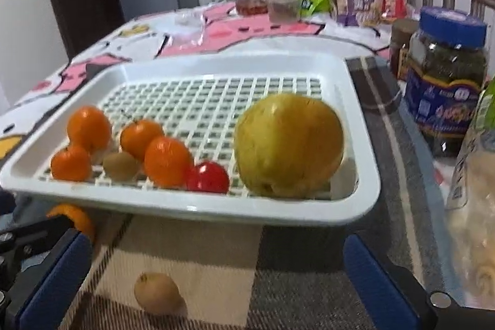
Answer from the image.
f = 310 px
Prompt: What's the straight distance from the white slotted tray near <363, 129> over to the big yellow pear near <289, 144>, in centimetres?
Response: 8.5 centimetres.

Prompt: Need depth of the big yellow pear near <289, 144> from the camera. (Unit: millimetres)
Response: 169 millimetres.

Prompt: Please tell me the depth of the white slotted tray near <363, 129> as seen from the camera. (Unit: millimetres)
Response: 216 millimetres.

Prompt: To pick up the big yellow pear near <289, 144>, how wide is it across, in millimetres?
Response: 68 millimetres.

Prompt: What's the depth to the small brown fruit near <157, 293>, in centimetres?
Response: 15.1 centimetres.

